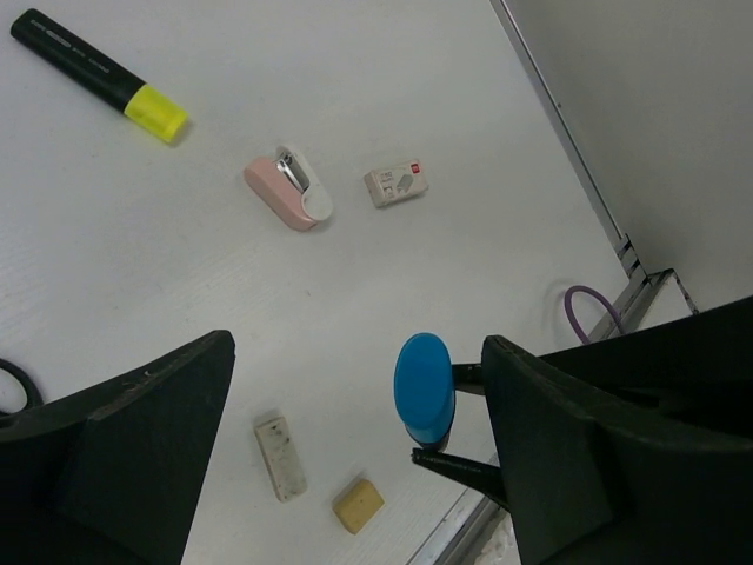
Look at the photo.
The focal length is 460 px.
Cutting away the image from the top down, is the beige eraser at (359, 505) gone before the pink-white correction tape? No
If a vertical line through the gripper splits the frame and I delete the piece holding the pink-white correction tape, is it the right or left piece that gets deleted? Left
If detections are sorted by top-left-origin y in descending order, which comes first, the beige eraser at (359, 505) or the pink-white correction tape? The beige eraser
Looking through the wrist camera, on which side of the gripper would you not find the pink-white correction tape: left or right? Right
